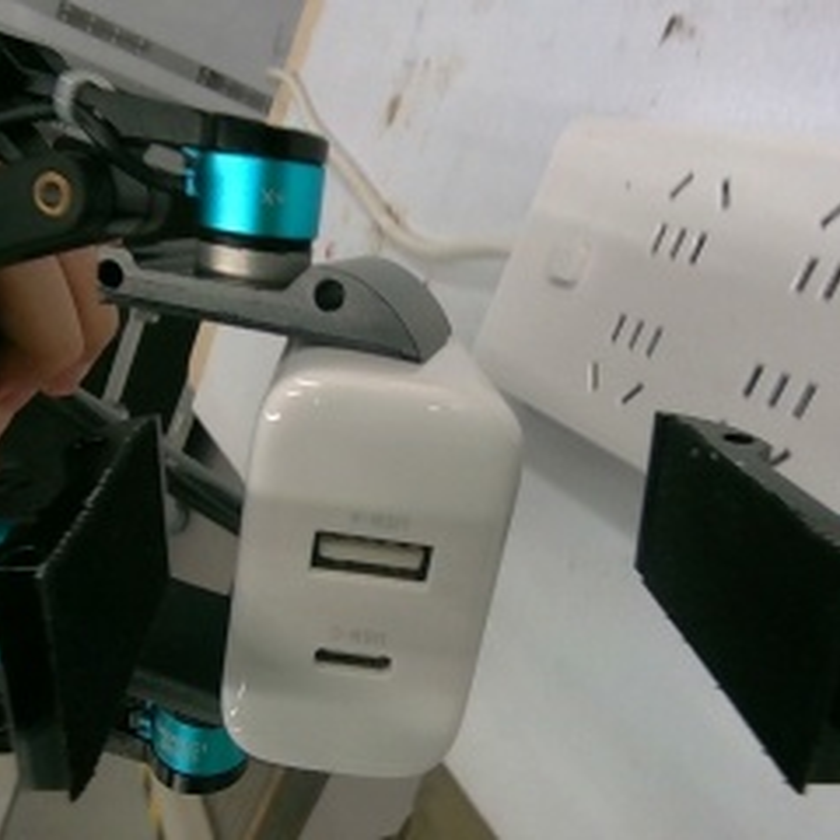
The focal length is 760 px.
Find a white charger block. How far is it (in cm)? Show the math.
Pixel: (383, 463)
Opposite edges: (243, 538), (493, 571)
Size in the image = sqrt((493 - 243)**2 + (571 - 538)**2) = 252 px
Physical size ~ 2.2 cm
Distance from the camera = focal length * physical size / size in the image = 760 * 2.2 / 252 = 6.6 cm
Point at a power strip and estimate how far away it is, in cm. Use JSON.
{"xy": [803, 288], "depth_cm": 16.5}
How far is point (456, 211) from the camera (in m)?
0.326
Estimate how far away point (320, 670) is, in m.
0.070
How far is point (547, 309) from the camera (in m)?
0.229
